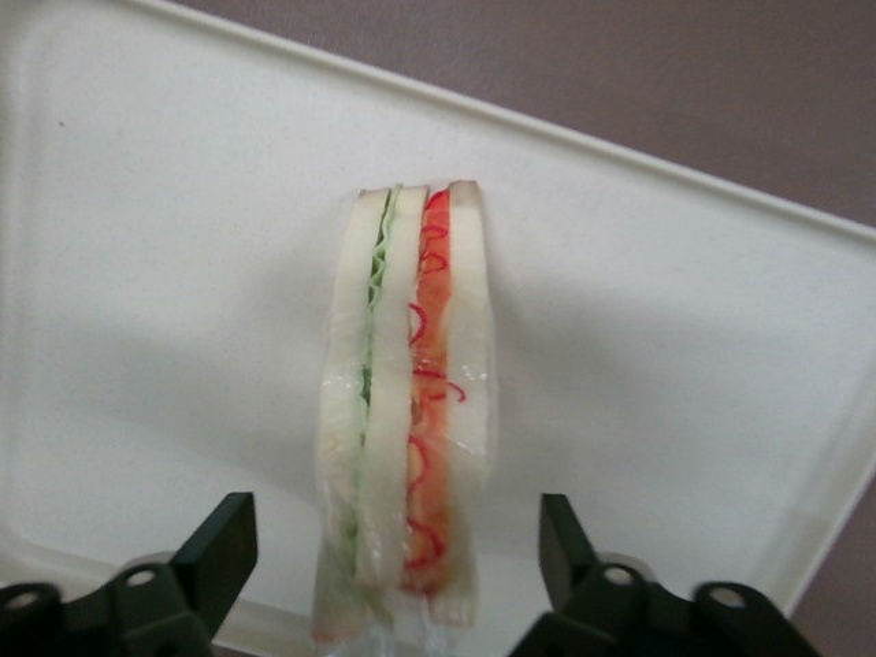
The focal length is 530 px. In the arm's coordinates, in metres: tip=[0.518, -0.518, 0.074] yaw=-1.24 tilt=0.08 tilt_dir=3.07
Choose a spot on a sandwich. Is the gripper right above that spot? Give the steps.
Sandwich: pixel (407, 424)
Spot straight below the gripper: (402, 505)
Gap right in the picture: about 0.002 m
Gap up in the picture: about 0.028 m
Picture right, in the arm's axes = (cos(yaw), sin(yaw)) = (cos(-1.24), sin(-1.24)) = (0.325, -0.946)
Picture up, in the arm's axes = (-sin(yaw), cos(yaw)) = (0.946, 0.325)
Move = gap right * picture right + gap up * picture up = 0.002 * (0.325, -0.946) + 0.028 * (0.946, 0.325) = (0.027, 0.007) m
Target = tip + move = (0.518, -0.518) + (0.027, 0.007) = (0.545, -0.511) m
Length of the move = sqrt(0.027^2 + 0.007^2) = 0.028 m
Lined up (within 0.02 m)? 0.028 >= 0.02, so no
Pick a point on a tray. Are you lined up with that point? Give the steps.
Tray: pixel (166, 301)
Spot straight below the gripper: (402, 505)
Gap right in the picture: about -0.105 m
Gap up in the picture: about 0.051 m
Picture right, in the arm's axes = (cos(yaw), sin(yaw)) = (cos(-1.24), sin(-1.24)) = (0.325, -0.946)
Picture up, in the arm's axes = (-sin(yaw), cos(yaw)) = (0.946, 0.325)
Move = gap right * picture right + gap up * picture up = -0.105 * (0.325, -0.946) + 0.051 * (0.946, 0.325) = (0.014, 0.116) m
Target = tip + move = (0.518, -0.518) + (0.014, 0.116) = (0.532, -0.402) m
Length of the move = sqrt(0.014^2 + 0.116^2) = 0.117 m
Lined up (within 0.02 m)? 0.117 >= 0.02, so no
